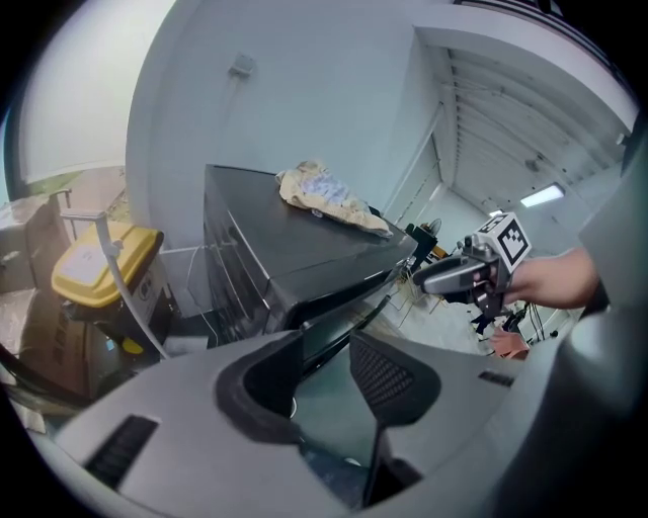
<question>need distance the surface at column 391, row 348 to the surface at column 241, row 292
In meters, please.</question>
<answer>0.191 m.</answer>
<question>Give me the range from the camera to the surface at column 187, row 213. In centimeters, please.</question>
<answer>55.3 cm.</answer>
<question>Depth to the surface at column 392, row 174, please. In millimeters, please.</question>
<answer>1509 mm.</answer>
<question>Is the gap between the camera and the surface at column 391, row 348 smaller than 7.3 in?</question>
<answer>Yes.</answer>
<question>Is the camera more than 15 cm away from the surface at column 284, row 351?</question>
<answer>No.</answer>
